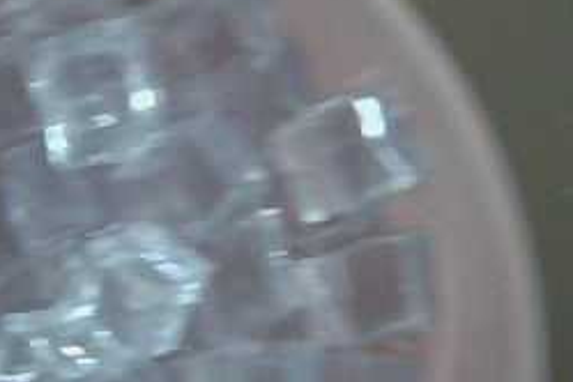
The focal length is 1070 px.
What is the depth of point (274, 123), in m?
0.220
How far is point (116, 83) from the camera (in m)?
0.221
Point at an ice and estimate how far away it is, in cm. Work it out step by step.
Pixel: (369, 291)
Endpoints: (307, 302), (429, 279)
Apparent span = sqrt((429 - 307)**2 + (302 - 279)**2) = 124 px
Actual span ~ 2.5 cm
Distance from the camera = focal length * actual span / apparent span = 1070 * 2.5 / 124 = 21.6 cm
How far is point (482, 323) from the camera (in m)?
0.195
